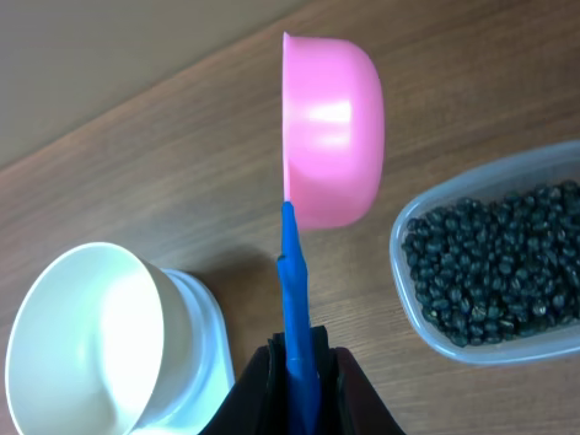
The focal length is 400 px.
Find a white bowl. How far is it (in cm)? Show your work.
Location: (103, 363)
Edge pixels: (9, 342), (195, 342)
Apparent span = 195 - 9 = 186 px
Actual span ≈ 16.5 cm
Depth = focal length × actual span / apparent span = 400 × 16.5 / 186 = 35.5 cm
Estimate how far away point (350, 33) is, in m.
0.420
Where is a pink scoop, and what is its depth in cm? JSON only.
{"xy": [332, 97], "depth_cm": 12.8}
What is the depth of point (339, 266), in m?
0.357
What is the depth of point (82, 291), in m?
0.367
